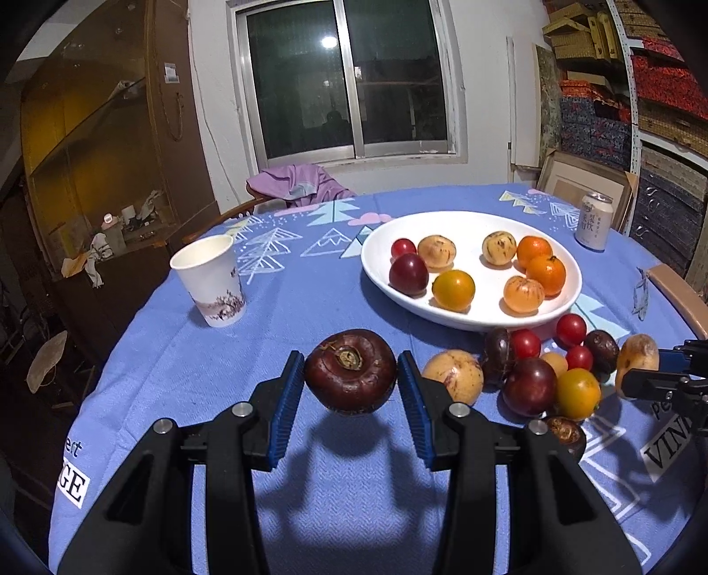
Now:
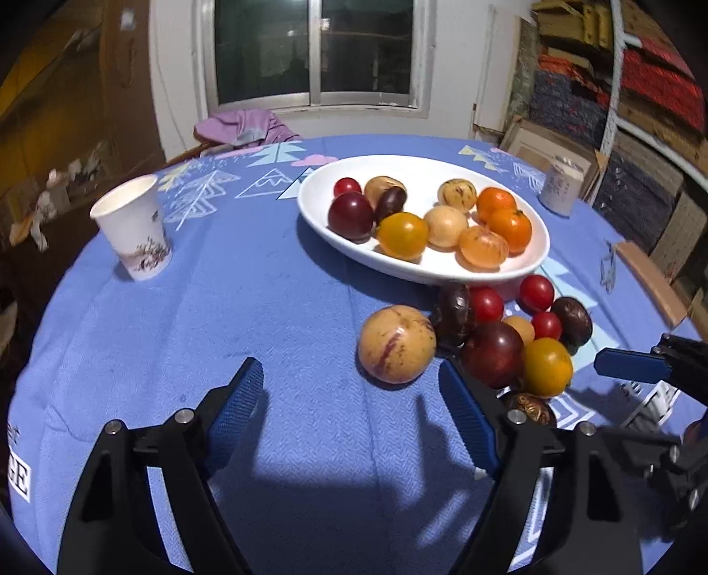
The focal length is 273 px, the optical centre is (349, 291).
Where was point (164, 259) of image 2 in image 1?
[240, 310]
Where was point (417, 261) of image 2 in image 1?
[466, 311]
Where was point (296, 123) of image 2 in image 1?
[343, 175]
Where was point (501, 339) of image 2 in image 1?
[537, 373]
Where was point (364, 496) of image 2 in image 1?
[422, 505]
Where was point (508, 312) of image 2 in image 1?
[545, 349]
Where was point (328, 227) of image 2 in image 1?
[389, 284]
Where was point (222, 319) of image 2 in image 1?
hidden
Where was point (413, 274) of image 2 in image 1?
[463, 324]
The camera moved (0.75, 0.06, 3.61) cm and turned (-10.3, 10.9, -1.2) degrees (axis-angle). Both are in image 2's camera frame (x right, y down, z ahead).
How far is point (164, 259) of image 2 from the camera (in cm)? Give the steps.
Match in image 1: (240, 310)
Lens distortion: too large to triangulate
Estimated depth ~ 21.6 cm
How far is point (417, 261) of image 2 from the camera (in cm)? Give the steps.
Match in image 1: (466, 311)
Lens distortion: too large to triangulate
Estimated depth ~ 21.3 cm
